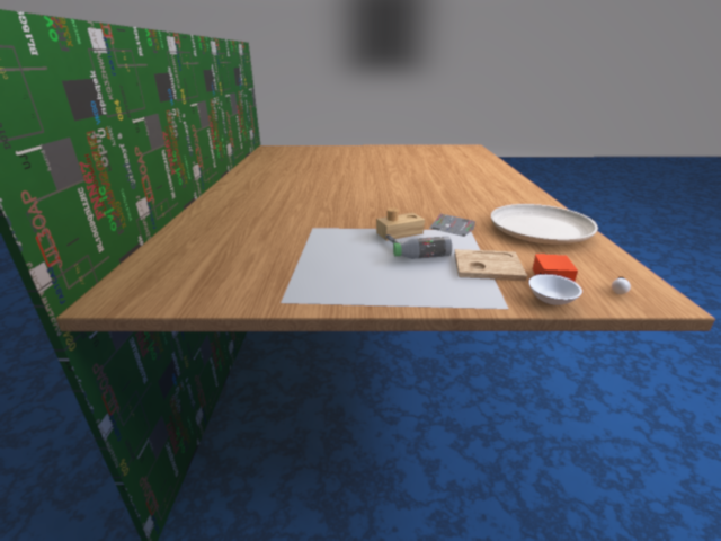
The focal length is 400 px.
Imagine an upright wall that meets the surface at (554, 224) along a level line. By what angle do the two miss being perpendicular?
Around 1 degree
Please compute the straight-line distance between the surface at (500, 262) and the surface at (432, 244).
Around 15.5 cm
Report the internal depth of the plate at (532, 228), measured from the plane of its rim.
Around 2.6 cm
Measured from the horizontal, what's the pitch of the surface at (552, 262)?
Around 0 degrees
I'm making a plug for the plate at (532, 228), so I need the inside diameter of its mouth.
Around 25.4 cm
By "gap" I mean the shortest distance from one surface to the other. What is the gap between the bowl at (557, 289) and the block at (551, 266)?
Around 0.8 cm
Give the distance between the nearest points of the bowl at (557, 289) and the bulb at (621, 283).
Around 8.0 cm
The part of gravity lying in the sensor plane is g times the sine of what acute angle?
Around 62 degrees
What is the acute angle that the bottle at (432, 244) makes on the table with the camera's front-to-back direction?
Around 81 degrees
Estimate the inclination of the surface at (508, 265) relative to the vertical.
Around 90 degrees
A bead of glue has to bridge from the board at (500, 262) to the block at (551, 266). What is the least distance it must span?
Around 2.6 cm
